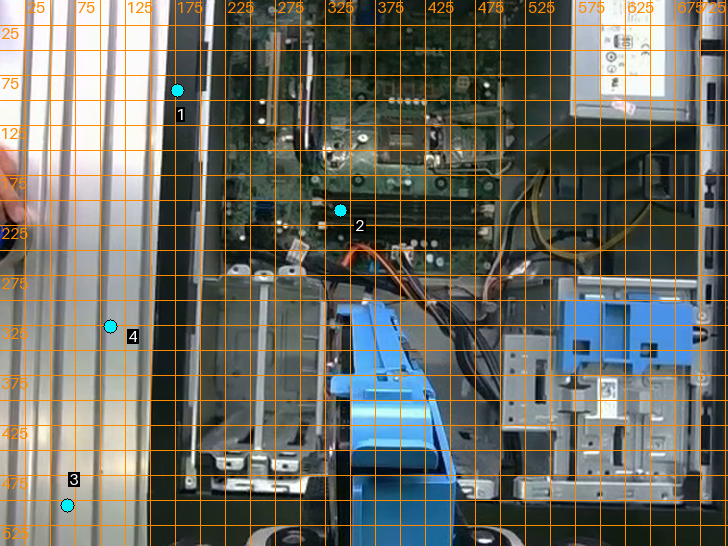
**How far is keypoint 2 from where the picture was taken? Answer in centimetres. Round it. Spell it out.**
Forty-eight centimetres

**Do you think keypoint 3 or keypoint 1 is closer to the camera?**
Keypoint 1

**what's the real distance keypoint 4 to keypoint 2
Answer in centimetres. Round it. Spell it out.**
Twenty-four centimetres

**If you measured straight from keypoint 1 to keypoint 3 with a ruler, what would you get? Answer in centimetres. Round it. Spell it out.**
Thirty-nine centimetres

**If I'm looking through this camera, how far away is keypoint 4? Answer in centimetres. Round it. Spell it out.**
Forty-nine centimetres

